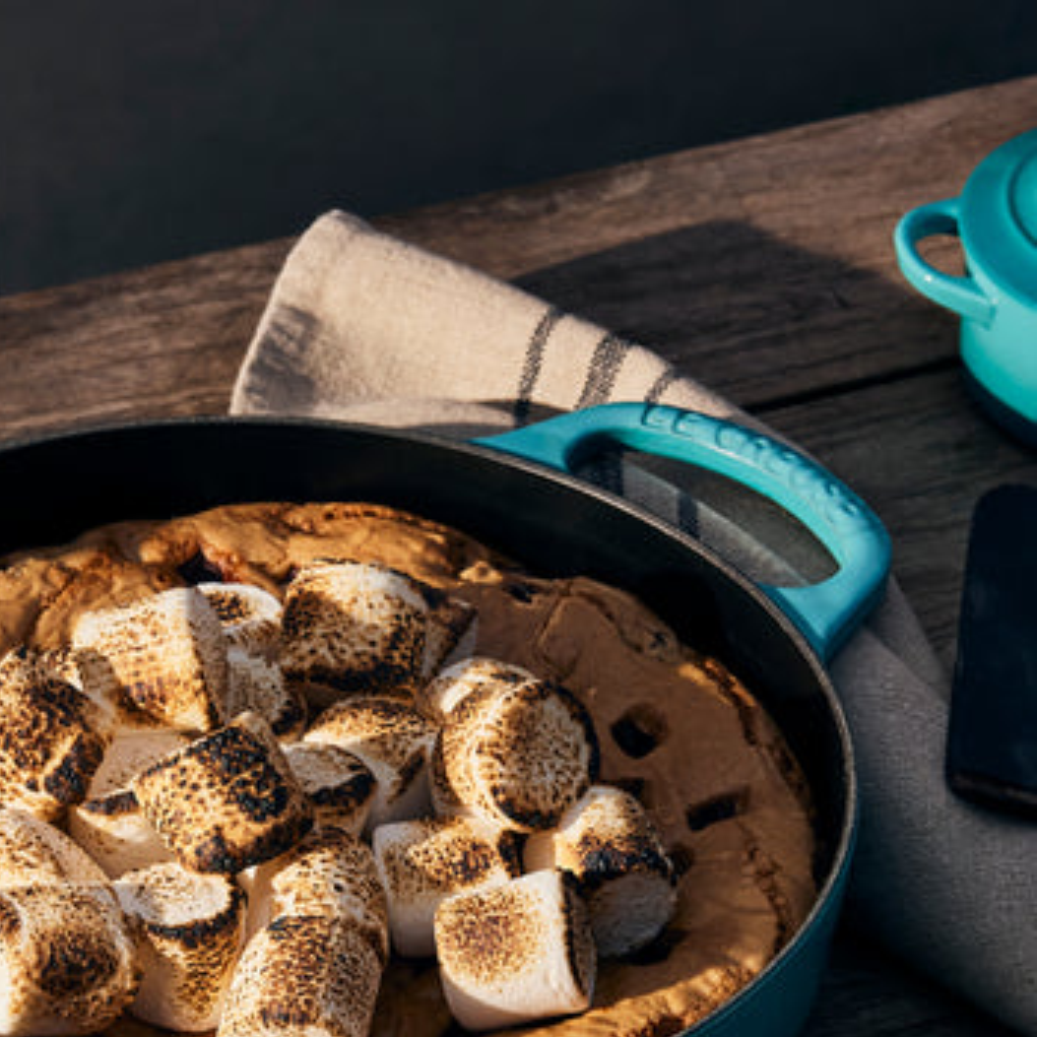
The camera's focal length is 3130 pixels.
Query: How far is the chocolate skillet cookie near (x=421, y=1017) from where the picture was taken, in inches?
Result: About 28.6 inches from the camera.
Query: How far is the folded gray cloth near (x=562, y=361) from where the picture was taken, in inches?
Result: About 36.4 inches from the camera.
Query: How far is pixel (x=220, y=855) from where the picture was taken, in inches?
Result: About 27.7 inches from the camera.
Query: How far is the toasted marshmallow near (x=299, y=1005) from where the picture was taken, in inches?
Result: About 26.8 inches from the camera.
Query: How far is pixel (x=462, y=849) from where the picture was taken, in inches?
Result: About 28.8 inches from the camera.
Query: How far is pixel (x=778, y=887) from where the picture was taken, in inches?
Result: About 29.0 inches from the camera.
